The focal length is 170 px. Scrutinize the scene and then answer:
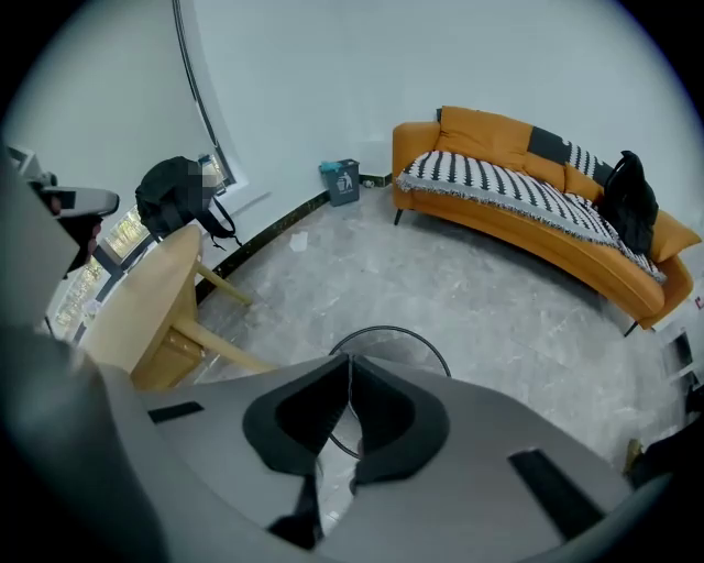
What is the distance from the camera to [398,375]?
0.257 feet

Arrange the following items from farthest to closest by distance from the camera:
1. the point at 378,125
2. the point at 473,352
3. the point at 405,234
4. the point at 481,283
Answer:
the point at 378,125, the point at 405,234, the point at 481,283, the point at 473,352

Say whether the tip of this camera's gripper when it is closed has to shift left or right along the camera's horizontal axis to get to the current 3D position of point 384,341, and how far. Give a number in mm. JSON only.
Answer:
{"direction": "right", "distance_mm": 110}

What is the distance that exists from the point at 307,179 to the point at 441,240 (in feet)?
3.068

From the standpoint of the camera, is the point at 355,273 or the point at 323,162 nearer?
the point at 355,273

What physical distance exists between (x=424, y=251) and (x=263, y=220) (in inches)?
36.38

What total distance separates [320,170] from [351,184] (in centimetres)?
24.7

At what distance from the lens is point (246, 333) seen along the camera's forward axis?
61.7 cm

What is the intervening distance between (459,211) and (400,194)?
274mm

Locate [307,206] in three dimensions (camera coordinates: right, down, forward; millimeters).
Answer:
(-333, -508, 1123)

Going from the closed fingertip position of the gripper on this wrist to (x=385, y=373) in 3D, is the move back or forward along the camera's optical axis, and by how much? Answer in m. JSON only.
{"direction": "back", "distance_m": 0.026}

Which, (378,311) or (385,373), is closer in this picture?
(385,373)

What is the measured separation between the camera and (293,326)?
620 millimetres

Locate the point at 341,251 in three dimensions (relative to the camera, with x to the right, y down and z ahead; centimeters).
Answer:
(-6.4, -13.3, 85.6)

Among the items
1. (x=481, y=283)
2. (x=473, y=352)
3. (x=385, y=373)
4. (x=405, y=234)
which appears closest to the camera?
(x=385, y=373)

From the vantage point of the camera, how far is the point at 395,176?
661 millimetres

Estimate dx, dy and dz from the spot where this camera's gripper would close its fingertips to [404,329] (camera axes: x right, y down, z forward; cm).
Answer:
(18.3, 13.1, 44.9)

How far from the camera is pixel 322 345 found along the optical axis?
55.8 centimetres

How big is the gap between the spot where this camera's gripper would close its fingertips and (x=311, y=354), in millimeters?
505

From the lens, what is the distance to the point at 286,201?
97.9 cm

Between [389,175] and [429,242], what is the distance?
835mm

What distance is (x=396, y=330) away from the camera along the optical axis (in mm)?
557

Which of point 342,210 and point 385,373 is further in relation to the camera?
point 342,210

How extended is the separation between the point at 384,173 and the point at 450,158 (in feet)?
2.408

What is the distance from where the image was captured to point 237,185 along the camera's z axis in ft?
2.589

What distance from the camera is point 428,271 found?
2.306 ft

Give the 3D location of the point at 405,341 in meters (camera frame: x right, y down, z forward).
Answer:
(0.173, 0.218, 0.527)
